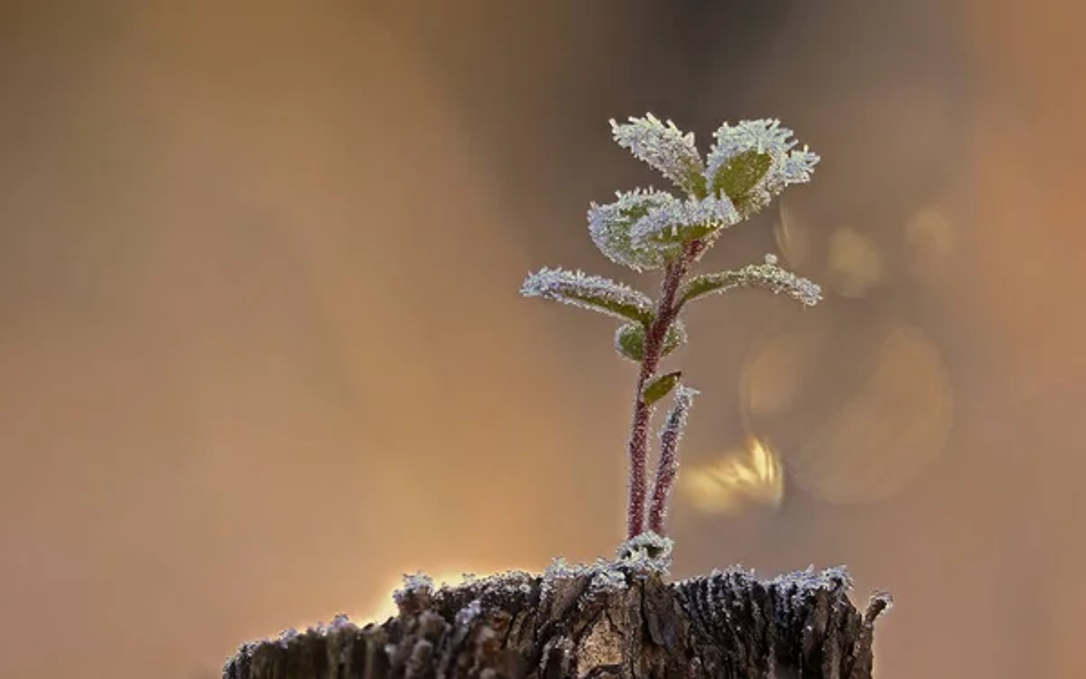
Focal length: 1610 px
**Question:** At what distance from the camera does the plant stem near 645,375 appear (centimeters)? Number only.
**Answer:** 15.8

**Question:** how long is the plant stem near 645,375 actually, not in the image
Answer in centimeters. Number only.
**Answer:** 2.9

